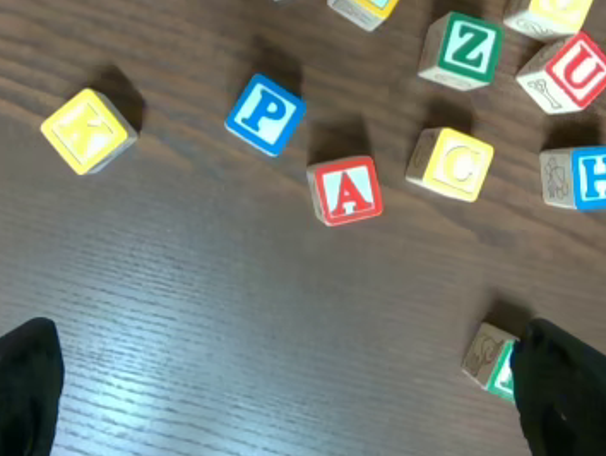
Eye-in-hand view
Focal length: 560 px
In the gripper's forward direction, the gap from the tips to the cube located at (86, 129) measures 16.8 cm.
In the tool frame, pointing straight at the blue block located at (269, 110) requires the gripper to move down.
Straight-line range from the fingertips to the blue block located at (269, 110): 18.1 cm.
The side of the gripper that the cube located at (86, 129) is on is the left.
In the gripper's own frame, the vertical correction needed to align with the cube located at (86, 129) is 3.2 cm down.
